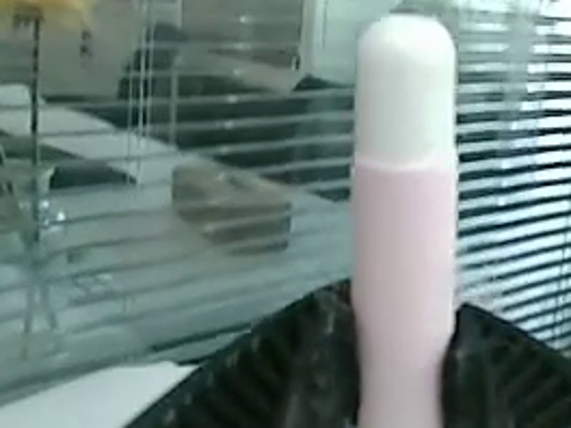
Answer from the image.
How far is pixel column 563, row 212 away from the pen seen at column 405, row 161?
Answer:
Approximately 105.2 cm.
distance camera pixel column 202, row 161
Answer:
Roughly 82.0 cm from the viewpoint.
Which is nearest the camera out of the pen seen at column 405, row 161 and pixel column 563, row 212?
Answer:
Going with the pen seen at column 405, row 161.
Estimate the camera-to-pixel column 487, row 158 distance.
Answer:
About 101.9 cm.
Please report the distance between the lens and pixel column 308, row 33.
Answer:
It's 84.1 cm away.
